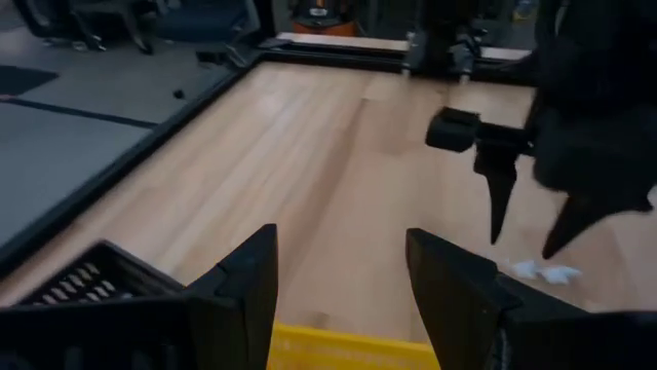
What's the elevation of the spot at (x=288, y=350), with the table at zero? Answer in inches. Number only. 1.4
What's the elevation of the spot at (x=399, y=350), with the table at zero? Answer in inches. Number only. 2.1
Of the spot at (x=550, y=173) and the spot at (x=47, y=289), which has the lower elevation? spot at (x=47, y=289)
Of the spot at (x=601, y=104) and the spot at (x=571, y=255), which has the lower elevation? spot at (x=571, y=255)
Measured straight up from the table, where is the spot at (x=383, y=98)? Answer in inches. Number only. 0.0
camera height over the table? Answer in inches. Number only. 10.8
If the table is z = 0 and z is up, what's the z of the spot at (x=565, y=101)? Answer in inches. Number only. 7.2
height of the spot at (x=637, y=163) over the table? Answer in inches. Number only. 6.9
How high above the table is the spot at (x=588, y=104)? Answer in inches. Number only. 7.3
